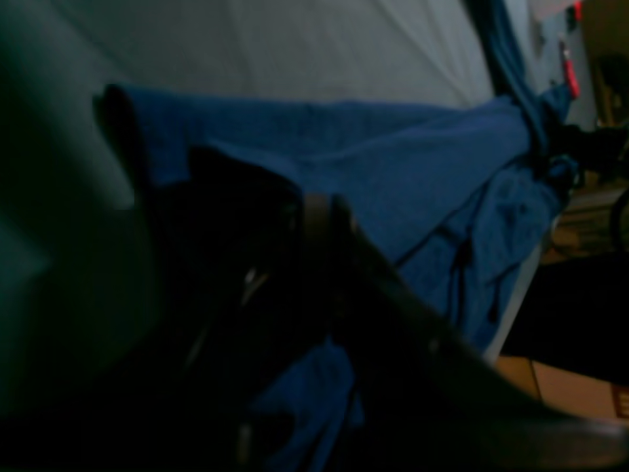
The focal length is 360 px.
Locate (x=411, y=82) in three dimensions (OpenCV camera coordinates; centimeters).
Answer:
(7.7, -12.2, 28.4)

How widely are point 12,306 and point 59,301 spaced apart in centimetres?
1.1

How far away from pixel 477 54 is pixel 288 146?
338 mm

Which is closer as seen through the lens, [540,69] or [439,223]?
[439,223]

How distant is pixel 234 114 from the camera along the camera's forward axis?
0.517 feet

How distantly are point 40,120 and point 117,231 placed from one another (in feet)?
0.131

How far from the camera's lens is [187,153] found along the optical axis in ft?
0.443

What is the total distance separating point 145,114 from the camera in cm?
12.8

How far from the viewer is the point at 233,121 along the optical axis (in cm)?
15.7

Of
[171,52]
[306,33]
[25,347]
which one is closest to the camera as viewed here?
[25,347]

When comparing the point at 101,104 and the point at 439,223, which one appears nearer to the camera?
the point at 101,104

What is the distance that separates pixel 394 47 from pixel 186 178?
214 millimetres

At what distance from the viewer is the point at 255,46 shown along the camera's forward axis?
17.2cm

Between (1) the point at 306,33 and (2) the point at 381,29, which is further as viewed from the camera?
(2) the point at 381,29

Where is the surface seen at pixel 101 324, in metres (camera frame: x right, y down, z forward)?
(-0.068, 0.029, 0.113)

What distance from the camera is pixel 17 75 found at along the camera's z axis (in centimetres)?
10.4

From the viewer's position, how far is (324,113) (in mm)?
199

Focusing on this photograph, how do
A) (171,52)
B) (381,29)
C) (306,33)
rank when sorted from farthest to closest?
(381,29) > (306,33) > (171,52)

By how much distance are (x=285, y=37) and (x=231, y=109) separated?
0.061 m

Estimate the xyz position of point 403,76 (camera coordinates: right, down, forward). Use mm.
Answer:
(68, -123, 277)

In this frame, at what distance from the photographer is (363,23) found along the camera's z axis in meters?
0.244

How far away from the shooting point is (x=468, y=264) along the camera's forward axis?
0.931 ft

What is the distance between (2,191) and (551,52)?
88.1 centimetres
